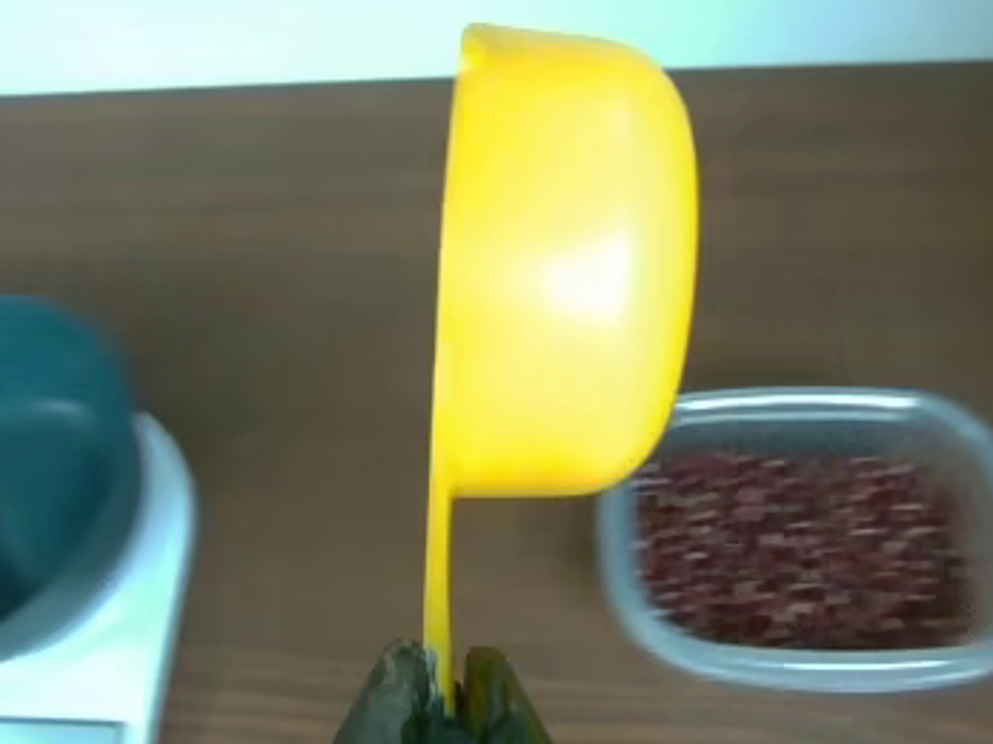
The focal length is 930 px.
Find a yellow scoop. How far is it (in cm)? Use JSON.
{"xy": [568, 250], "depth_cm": 9.0}
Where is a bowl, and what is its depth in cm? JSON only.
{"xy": [771, 422], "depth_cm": 39.5}
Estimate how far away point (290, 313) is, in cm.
53.0
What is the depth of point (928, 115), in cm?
56.7
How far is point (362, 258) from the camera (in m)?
0.547
